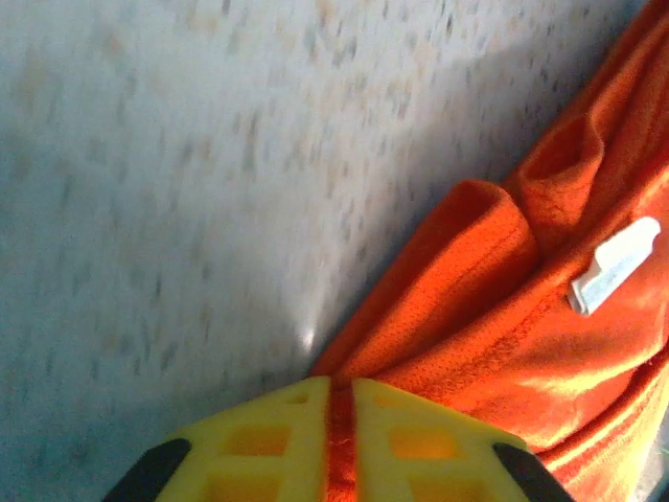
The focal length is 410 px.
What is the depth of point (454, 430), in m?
0.067
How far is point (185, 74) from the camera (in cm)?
6.9
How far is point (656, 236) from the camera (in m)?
0.105
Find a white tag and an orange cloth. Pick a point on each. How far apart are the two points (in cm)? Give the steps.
White tag: pixel (615, 267), depth ≈ 9.9 cm
Orange cloth: pixel (502, 314), depth ≈ 9.6 cm
Offset in the image plane ≈ 3.1 cm
Depth offset = 9.9 − 9.6 = 0.3 cm
Distance = √(offset in the image plane² + depth offset²) = √(3.1² + 0.3²) = 3.1 cm
